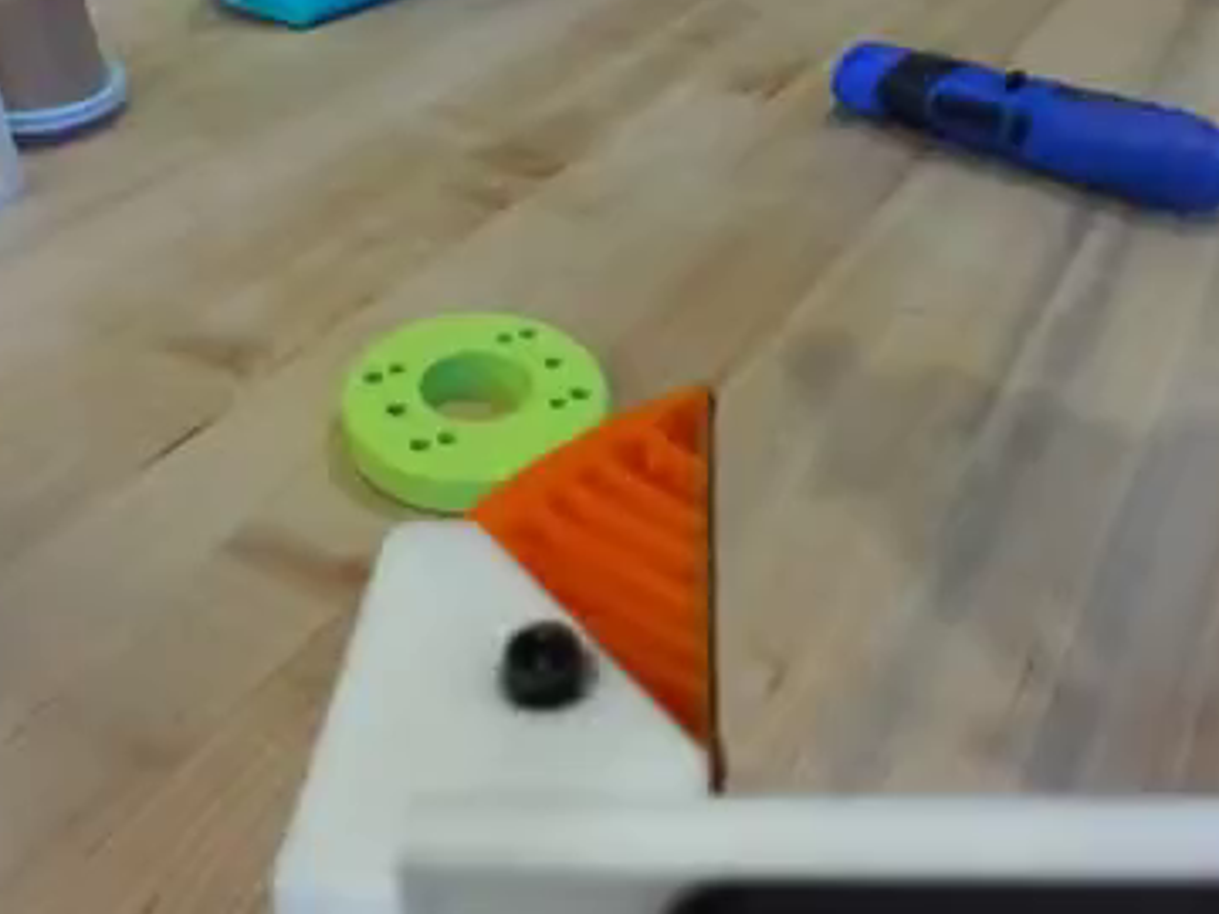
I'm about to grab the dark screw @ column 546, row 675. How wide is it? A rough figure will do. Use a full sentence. The real width of the dark screw @ column 546, row 675 is roughly 10 millimeters.
